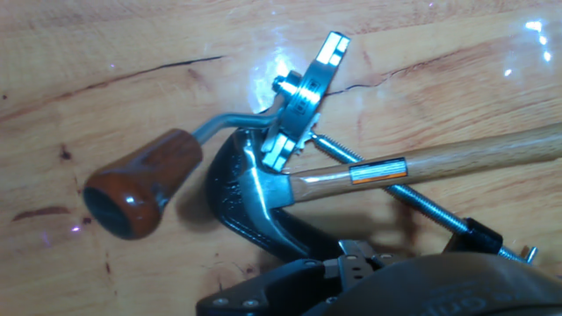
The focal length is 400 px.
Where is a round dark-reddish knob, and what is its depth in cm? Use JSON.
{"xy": [132, 188], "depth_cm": 19.6}
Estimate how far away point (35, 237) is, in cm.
42.6
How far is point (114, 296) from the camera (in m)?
0.43
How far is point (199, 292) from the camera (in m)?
0.43
